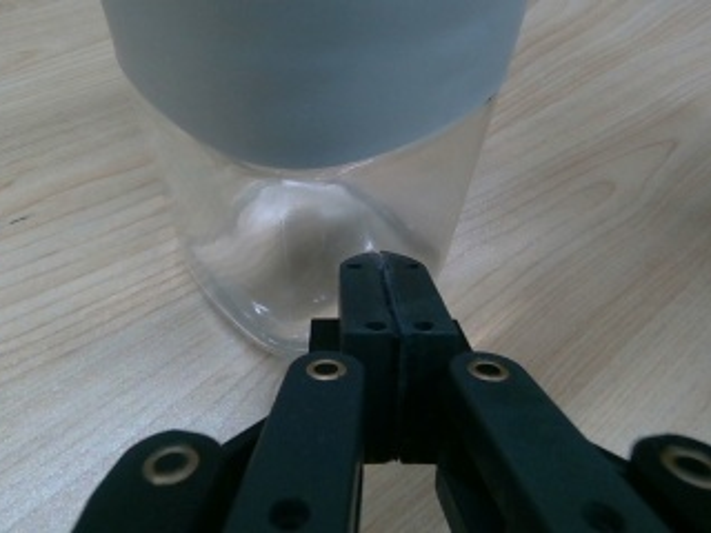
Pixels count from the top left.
Ranking the spot at [149, 165] and the spot at [358, 352] by depth, the farther comes out as the spot at [149, 165].
As far as I can tell, the spot at [689, 227] is 177 mm from the camera.
In camera coordinates, the spot at [629, 147] has a depth of 206 mm.
Measured in 3D, the distance from the spot at [76, 252] to the spot at [158, 200] is 32 mm.
The distance from the camera to the spot at [76, 252] comes out to 150 mm.
Measured from the camera, the spot at [365, 371] is 80 mm away.
The spot at [158, 200] sits 167 mm from the camera.
In the real scene, the spot at [358, 352] and the spot at [365, 371] are separated by 4 mm, point to point.
